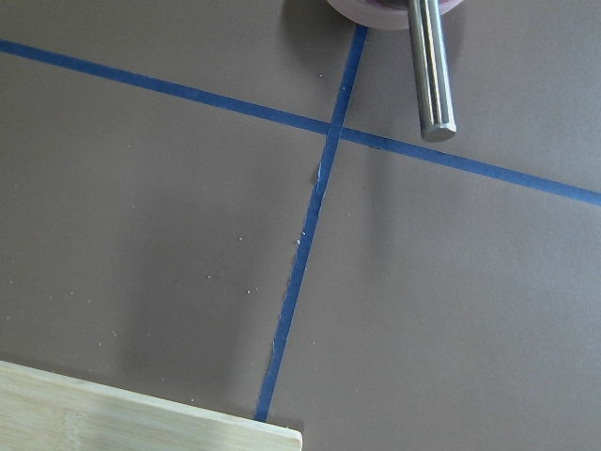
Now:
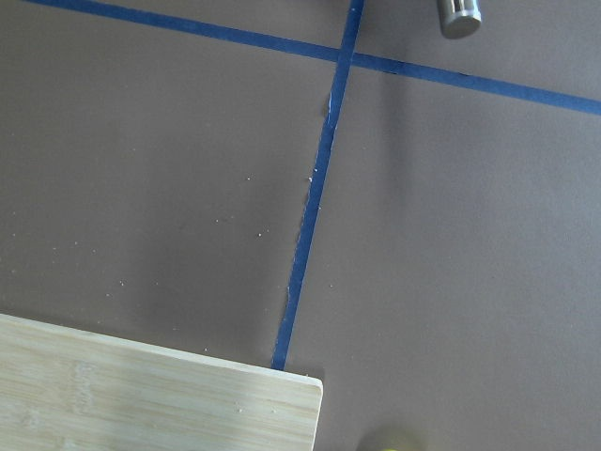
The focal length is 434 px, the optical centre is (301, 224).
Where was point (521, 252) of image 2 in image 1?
[488, 317]
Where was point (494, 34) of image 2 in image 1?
[469, 118]
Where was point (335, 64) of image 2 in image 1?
[325, 137]
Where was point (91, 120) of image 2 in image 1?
[93, 177]
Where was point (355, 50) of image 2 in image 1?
[344, 125]
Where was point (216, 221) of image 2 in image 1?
[208, 277]
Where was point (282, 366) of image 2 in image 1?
[264, 418]
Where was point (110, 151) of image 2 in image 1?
[110, 207]
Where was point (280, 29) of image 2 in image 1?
[276, 102]
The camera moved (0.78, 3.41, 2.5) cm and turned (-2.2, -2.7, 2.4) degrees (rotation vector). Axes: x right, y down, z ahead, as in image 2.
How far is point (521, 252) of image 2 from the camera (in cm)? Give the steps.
Match in image 1: (488, 317)
Lens distortion: small
With the camera's turn undone = (488, 317) rotated by (2.2, 2.7, -2.4) degrees = (515, 293)
Parallax in y = 293 - 252 = 41 px
Pixels from centre = 293 - 224 = 69 px
Depth = (focal length · move down - pixels from centre · move ahead) / parallax = (434 · 3.41 - 69 · 2.5) / 41 = (1479.94 - 172.5) / 41 = 1307.44 / 41 = 31.9 cm
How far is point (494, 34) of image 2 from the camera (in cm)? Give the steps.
Match in image 1: (469, 118)
Lens distortion: small
With the camera's turn undone = (469, 118) rotated by (2.2, 2.7, -2.4) degrees = (490, 90)
Parallax in y = 90 - 34 = 56 px
Pixels from centre = 90 - 224 = -134 px
Depth = (focal length · move down - pixels from centre · move ahead) / parallax = (434 · 3.41 - (-134) · 2.5) / 56 = (1479.94 - (-335)) / 56 = 1814.94 / 56 = 32.4 cm
